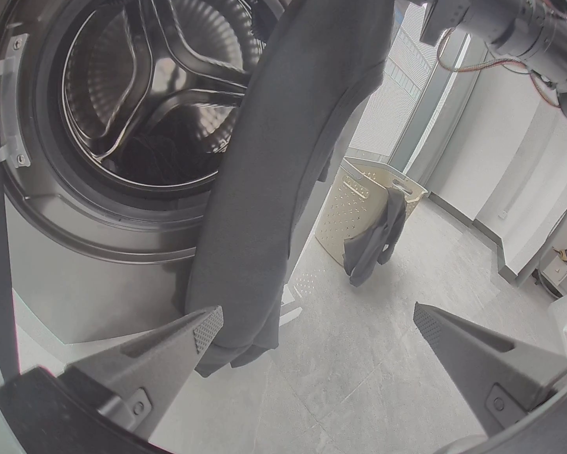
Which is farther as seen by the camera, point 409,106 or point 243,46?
point 409,106

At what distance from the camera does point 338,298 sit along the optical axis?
63.6 centimetres

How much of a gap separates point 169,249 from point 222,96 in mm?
380

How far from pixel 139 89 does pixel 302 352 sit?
69.7 cm

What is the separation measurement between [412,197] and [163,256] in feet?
2.959

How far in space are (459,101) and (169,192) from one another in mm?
2225

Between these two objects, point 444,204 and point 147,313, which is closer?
point 147,313

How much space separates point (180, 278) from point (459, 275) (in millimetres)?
1360

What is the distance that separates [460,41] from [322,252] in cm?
215.2

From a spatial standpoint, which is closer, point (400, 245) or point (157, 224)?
point (157, 224)

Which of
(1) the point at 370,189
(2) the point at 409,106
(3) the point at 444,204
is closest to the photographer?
(1) the point at 370,189

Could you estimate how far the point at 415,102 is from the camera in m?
1.358

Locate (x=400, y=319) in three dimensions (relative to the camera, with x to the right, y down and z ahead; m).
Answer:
(0.394, 0.334, 0.610)

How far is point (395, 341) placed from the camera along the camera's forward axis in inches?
21.16

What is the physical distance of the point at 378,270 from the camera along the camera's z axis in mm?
796

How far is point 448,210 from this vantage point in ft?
5.949

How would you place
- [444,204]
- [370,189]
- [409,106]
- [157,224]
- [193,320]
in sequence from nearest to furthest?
[193,320] < [157,224] < [370,189] < [409,106] < [444,204]

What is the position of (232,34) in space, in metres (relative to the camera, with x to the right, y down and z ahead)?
(-0.134, -0.433, 0.346)

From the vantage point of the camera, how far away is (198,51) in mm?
331

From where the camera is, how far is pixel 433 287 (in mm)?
782

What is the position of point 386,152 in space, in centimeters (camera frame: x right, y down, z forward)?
(94.2, -67.7, 163.8)

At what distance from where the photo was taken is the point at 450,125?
52.77 inches

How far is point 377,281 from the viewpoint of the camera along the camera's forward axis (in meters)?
0.741
